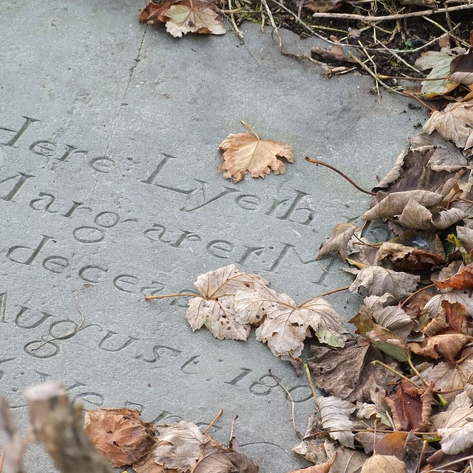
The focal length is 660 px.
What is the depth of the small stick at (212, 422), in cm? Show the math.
Opposite edges: (223, 410), (204, 433)
True span ≈ 8.8 cm
Apparent span = √((223 - 204)² + (433 - 410)²) = 30 px
Depth = focal length × true span / apparent span = 660 × 8.8 / 30 = 193.6 cm
